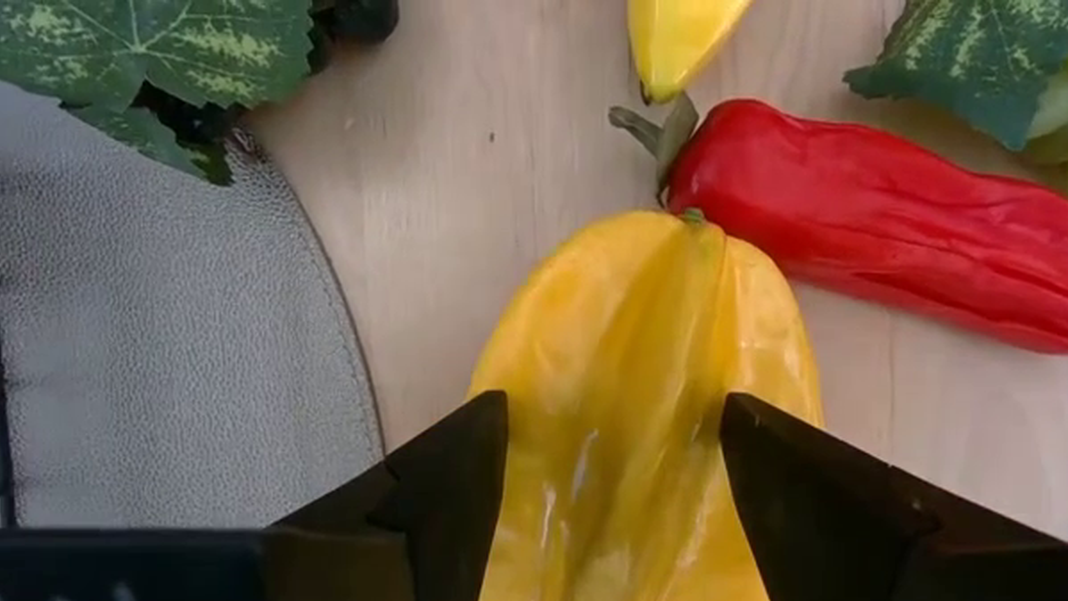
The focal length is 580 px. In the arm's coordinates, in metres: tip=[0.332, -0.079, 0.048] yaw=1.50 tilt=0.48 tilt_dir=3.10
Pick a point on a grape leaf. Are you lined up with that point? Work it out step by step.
Grape leaf: pixel (147, 52)
Going straight down, the gripper lands at: (615, 427)
Gap right in the image ≈ -0.089 m
Gap up in the image ≈ 0.072 m
Image right, in the arm's axes = (cos(yaw), sin(yaw)) = (cos(1.50), sin(1.50)) = (0.071, 0.997)
Image up, in the arm's axes = (-sin(yaw), cos(yaw)) = (-0.997, 0.071)
Move = gap right * image right + gap up * image up = -0.089 * (0.071, 0.997) + 0.072 * (-0.997, 0.071) = (-0.078, -0.084) m
Goal = tip + move = (0.332, -0.079) + (-0.078, -0.084) = (0.254, -0.163) m
Distance to move = sqrt((-0.078)^2 + (-0.084)^2) = 0.115 m
Lined up (within 0.02 m)? 0.115 >= 0.02, so no
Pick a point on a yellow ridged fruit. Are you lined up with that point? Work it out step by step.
Yellow ridged fruit: pixel (637, 357)
Going straight down, the gripper lands at: (615, 427)
Gap right in the image ≈ 0.004 m
Gap up in the image ≈ 0.013 m
Image right, in the arm's axes = (cos(yaw), sin(yaw)) = (cos(1.50), sin(1.50)) = (0.071, 0.997)
Image up, in the arm's axes = (-sin(yaw), cos(yaw)) = (-0.997, 0.071)
Move = gap right * image right + gap up * image up = 0.004 * (0.071, 0.997) + 0.013 * (-0.997, 0.071) = (-0.013, 0.005) m
Goal = tip + move = (0.332, -0.079) + (-0.013, 0.005) = (0.319, -0.074) m
Distance to move = sqrt((-0.013)^2 + 0.005^2) = 0.014 m
Lined up (within 0.02 m)? 0.014 < 0.02, so yes
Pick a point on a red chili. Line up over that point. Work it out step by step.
Red chili: pixel (878, 213)
Going straight down, the gripper lands at: (615, 427)
Gap right in the image ≈ 0.059 m
Gap up in the image ≈ 0.045 m
Image right, in the arm's axes = (cos(yaw), sin(yaw)) = (cos(1.50), sin(1.50)) = (0.071, 0.997)
Image up, in the arm's axes = (-sin(yaw), cos(yaw)) = (-0.997, 0.071)
Move = gap right * image right + gap up * image up = 0.059 * (0.071, 0.997) + 0.045 * (-0.997, 0.071) = (-0.041, 0.062) m
Goal = tip + move = (0.332, -0.079) + (-0.041, 0.062) = (0.291, -0.017) m
Distance to move = sqrt((-0.041)^2 + 0.062^2) = 0.074 m
Already lined up (within 0.02 m)? 0.074 >= 0.02, so no
